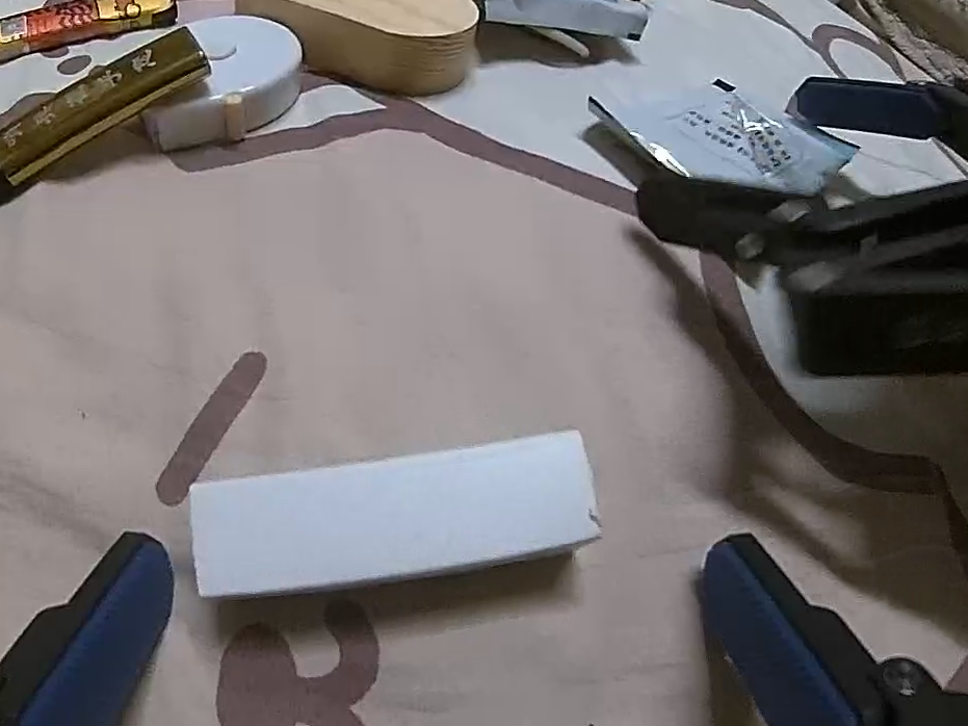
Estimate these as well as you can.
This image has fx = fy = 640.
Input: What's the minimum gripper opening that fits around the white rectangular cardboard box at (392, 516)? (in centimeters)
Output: 1.9 centimeters
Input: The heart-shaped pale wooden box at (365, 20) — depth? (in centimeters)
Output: 17.4 centimeters
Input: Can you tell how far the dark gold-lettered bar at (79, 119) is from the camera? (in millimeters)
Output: 144 millimeters
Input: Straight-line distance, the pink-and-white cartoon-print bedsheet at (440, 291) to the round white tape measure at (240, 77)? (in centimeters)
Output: 8.9 centimeters
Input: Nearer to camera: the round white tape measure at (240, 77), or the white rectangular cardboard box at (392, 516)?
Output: the white rectangular cardboard box
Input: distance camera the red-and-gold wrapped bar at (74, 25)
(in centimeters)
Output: 18.1 centimeters
